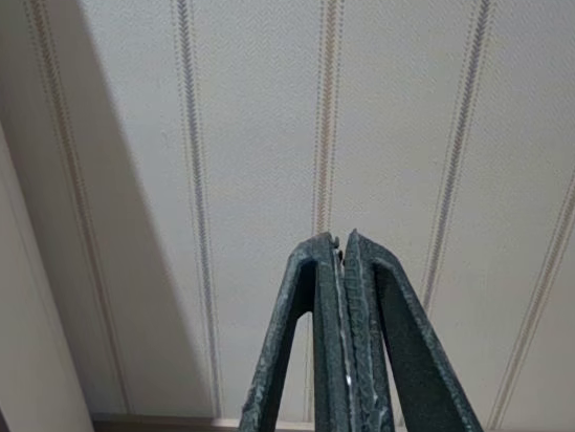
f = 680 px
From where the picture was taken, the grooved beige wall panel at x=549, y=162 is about 635 mm away.
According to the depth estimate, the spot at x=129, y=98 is 616 mm from the camera.
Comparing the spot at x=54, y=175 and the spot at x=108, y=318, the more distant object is the spot at x=108, y=318.
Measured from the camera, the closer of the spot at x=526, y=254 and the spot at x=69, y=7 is the spot at x=69, y=7.
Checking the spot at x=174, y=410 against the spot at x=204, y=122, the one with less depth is the spot at x=204, y=122.
